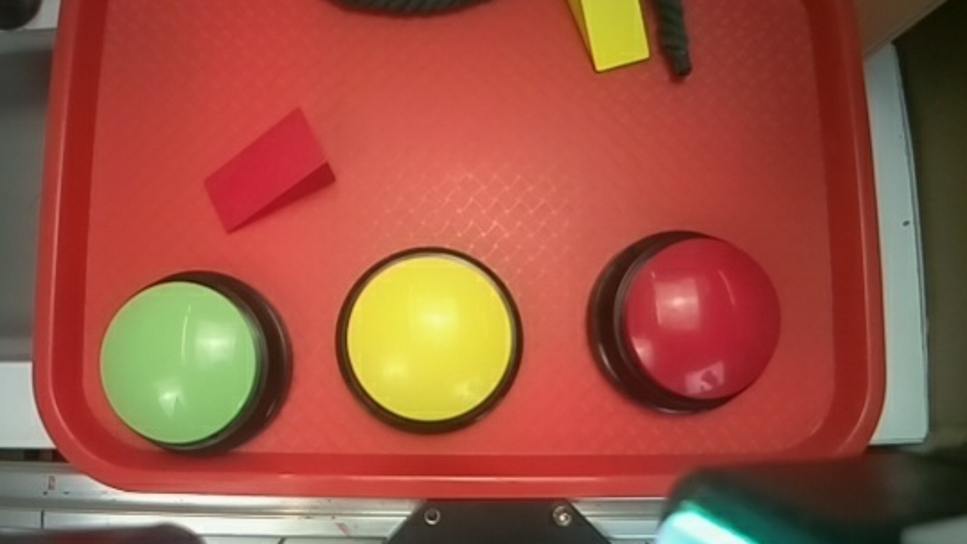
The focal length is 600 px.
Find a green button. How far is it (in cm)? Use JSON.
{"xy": [184, 363], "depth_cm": 25.7}
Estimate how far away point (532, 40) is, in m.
0.300
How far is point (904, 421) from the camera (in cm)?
29.2
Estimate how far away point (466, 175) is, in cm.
29.6
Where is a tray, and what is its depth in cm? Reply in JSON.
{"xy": [81, 176], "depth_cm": 29.1}
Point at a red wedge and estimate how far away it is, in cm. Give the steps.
Position in the image: (268, 173)
Opposite edges: (250, 144), (281, 206)
Size in pixels = √((281 − 250)² + (206 − 144)²) = 69 px
Actual size ≈ 3.4 cm
Depth = focal length × actual size / size in pixels = 600 × 3.4 / 69 = 29.6 cm
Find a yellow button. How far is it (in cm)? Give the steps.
Position in the image: (428, 342)
Opposite edges: (338, 341), (520, 341)
Size in pixels = 520 − 338 = 182 px
Actual size ≈ 8.1 cm
Depth = focal length × actual size / size in pixels = 600 × 8.1 / 182 = 26.7 cm
